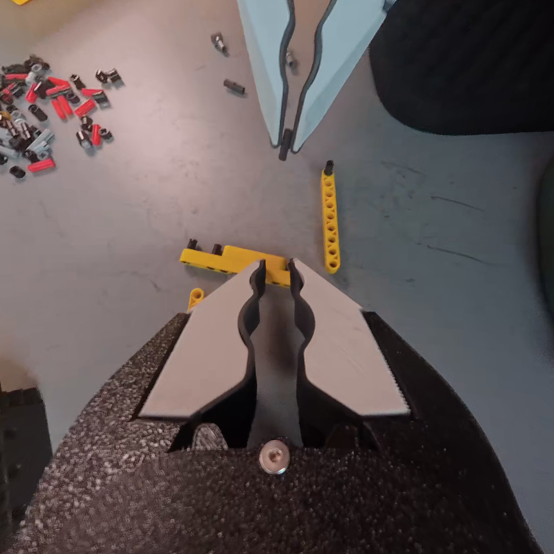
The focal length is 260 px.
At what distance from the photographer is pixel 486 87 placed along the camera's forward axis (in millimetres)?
180

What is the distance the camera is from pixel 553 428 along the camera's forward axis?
132mm

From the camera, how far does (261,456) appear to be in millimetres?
51

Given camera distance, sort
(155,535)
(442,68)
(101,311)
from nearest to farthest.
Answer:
(155,535), (101,311), (442,68)

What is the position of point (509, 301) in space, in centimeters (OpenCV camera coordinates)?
(13.9, 1.5, 15.4)

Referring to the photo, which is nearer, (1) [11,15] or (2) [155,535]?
(2) [155,535]

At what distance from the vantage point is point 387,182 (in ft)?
0.599

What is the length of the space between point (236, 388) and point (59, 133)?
0.780 feet

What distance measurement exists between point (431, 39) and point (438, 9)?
0.105 ft

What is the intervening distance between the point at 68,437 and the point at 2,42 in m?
0.332

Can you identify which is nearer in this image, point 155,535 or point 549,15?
point 155,535

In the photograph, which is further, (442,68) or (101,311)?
(442,68)

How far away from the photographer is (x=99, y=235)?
0.571 feet

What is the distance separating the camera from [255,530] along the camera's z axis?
4.1cm

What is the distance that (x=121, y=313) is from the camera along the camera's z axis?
0.158 metres

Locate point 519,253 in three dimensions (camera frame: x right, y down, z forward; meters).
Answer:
(0.153, -0.014, 0.164)

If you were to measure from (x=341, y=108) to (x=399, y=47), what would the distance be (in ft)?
0.179

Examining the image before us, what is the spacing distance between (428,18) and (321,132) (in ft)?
0.384

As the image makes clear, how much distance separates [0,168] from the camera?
19.1 cm

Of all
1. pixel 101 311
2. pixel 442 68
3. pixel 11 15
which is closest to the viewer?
pixel 101 311

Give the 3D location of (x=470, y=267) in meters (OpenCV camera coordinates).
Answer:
(0.121, -0.005, 0.162)

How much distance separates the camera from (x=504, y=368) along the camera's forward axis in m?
0.142

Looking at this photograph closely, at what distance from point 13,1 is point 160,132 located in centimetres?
19.8
